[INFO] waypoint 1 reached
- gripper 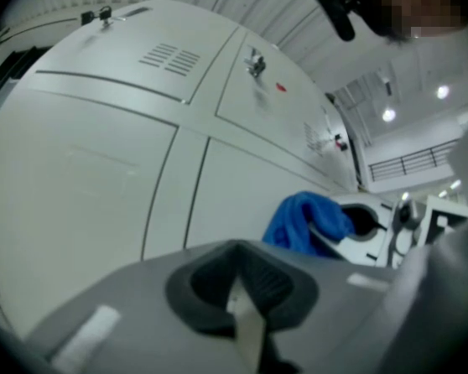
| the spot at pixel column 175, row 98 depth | 10.7 centimeters |
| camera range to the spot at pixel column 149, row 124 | 9.3 centimeters |
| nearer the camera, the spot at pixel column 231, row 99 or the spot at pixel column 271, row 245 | the spot at pixel column 271, row 245 |
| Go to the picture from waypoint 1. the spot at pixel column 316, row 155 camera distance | 22.5 centimeters |
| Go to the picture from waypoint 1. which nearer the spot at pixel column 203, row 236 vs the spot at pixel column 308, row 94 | the spot at pixel column 203, row 236 |
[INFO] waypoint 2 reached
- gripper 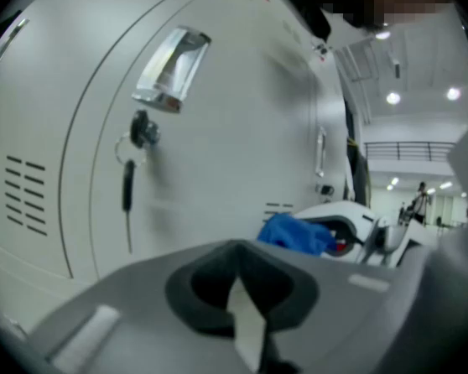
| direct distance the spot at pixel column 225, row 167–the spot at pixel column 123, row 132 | 9.5 centimeters |
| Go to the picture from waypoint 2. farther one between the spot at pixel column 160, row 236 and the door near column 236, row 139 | the door near column 236, row 139 |
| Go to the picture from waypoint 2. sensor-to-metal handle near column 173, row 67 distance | 8.1 centimeters |
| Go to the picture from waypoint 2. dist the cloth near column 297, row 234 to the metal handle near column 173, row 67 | 21.3 centimeters |
